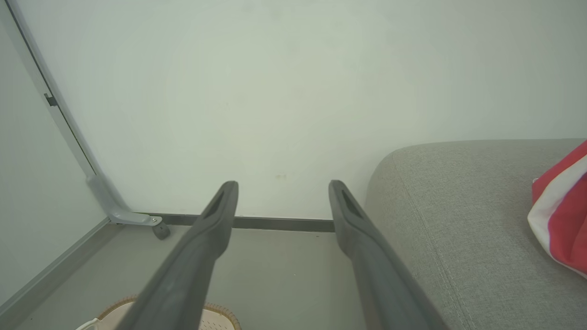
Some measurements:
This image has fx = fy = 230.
* **the point at (446, 139) camera depth:** 53.5 centimeters.
* **est. distance the point at (172, 187) to the point at (412, 38):** 77.5 centimeters.
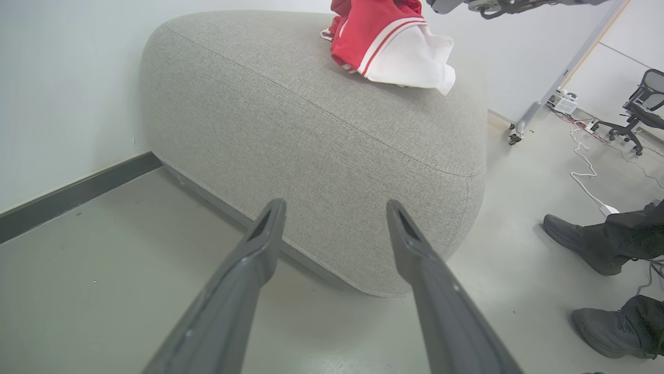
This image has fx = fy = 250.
* **the point at (508, 70) camera depth:** 136.4 centimeters.
* **est. distance the point at (515, 309) to the point at (454, 23):** 145.4 centimeters.
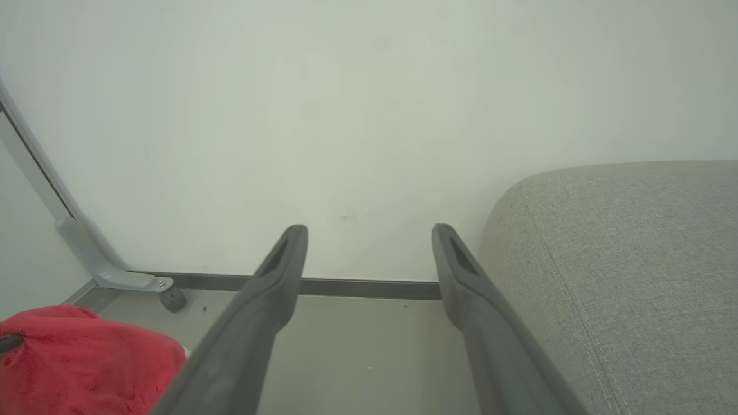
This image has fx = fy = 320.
* **the point at (714, 295) camera depth:** 19.0 centimeters.
* **est. distance the point at (74, 240) to the point at (714, 295):** 104.2 centimeters.
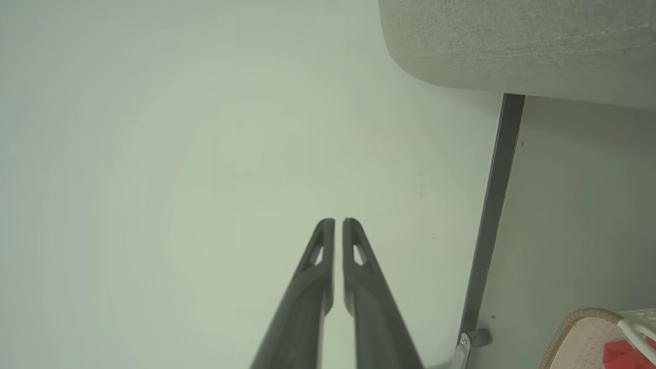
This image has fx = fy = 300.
* **the point at (85, 216) camera depth:** 59.4 centimeters.
* **est. distance the point at (97, 205) to the point at (309, 42):** 50.0 centimeters.
